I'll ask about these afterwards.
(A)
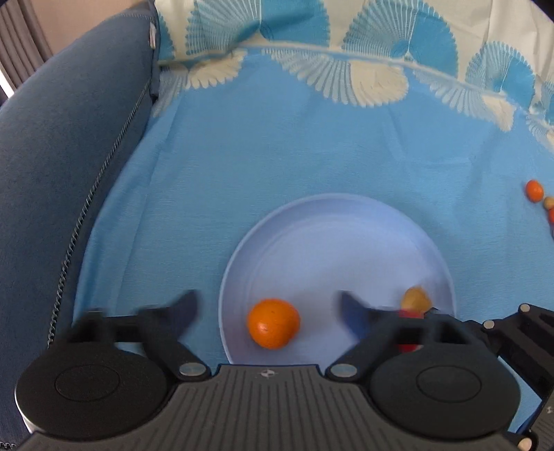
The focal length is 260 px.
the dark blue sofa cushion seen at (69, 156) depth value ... 19.0 centimetres
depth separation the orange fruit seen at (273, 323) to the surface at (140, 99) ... 14.6 centimetres
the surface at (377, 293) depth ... 19.7 centimetres
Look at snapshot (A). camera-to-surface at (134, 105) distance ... 30.0 centimetres
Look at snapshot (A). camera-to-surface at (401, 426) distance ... 3.8 centimetres
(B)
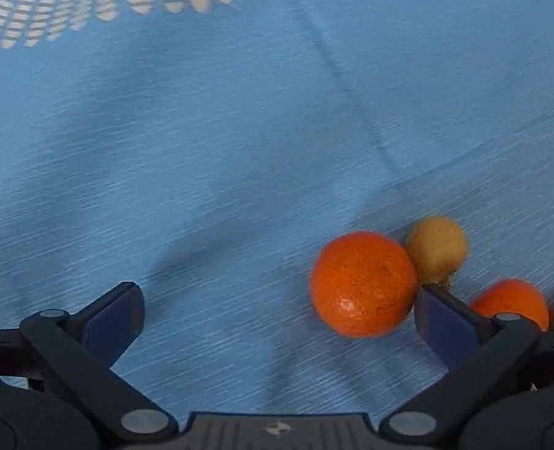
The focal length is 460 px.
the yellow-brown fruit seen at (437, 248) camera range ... 15.5 centimetres
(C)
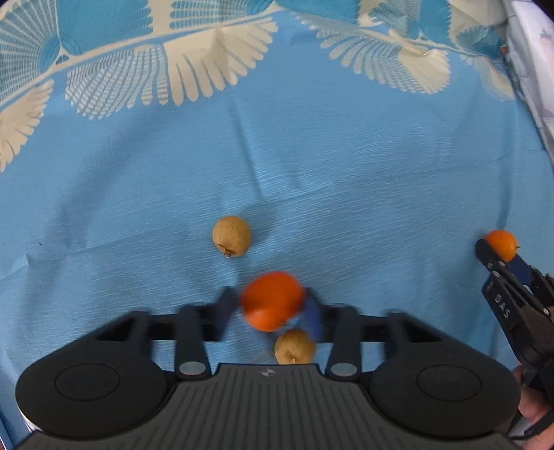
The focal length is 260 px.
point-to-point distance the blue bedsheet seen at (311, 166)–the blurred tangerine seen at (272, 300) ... 10.7 centimetres
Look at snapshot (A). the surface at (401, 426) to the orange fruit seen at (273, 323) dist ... 13.6 centimetres
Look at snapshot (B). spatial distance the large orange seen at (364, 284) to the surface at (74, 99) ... 13.0 centimetres
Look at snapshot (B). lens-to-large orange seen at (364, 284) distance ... 14.0 centimetres
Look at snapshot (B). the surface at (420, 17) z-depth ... 20.1 centimetres
